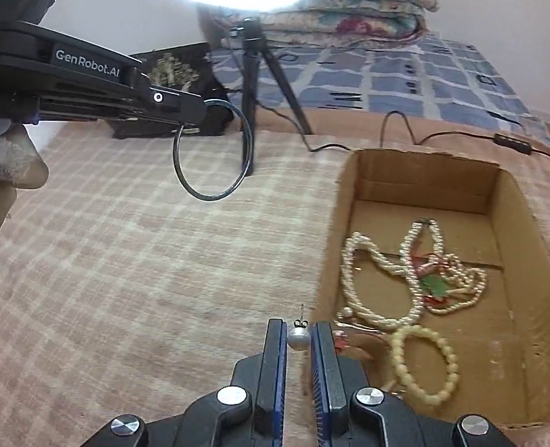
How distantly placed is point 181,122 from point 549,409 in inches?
11.47

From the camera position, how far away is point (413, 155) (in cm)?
32.2

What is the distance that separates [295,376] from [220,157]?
334 millimetres

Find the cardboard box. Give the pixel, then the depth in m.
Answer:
(519, 241), 0.249 m

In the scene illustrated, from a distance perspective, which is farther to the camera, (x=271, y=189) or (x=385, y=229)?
(x=271, y=189)

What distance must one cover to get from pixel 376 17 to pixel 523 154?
749 millimetres

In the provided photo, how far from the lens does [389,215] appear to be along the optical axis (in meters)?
0.340

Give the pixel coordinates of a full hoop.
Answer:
(212, 152)

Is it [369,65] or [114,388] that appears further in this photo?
[369,65]

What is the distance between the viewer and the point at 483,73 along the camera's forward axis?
842 mm

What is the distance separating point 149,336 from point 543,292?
0.317m

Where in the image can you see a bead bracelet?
(424,365)

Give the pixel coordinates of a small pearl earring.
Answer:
(297,338)

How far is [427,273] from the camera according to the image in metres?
0.274

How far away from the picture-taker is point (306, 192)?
39.2 cm

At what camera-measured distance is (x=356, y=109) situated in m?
0.606

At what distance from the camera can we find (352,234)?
32.4 cm

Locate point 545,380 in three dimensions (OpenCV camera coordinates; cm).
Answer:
(18.2, 10.5, 16.1)

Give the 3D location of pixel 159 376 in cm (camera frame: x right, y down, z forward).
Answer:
(-8.9, 11.6, 23.5)

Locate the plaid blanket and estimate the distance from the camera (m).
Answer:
(111, 297), 0.297 m

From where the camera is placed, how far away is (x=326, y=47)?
1028 mm
